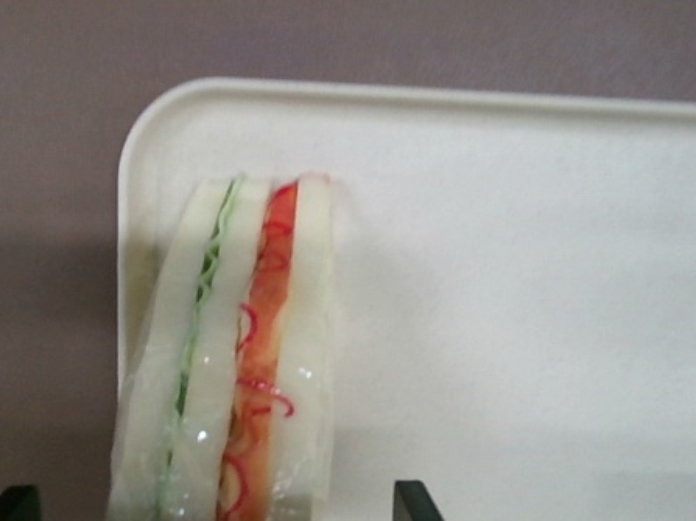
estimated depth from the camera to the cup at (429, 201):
not found
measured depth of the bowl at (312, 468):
bowl not found
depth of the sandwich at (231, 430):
6 inches
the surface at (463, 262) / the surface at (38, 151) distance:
6 inches
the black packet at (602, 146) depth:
black packet not found
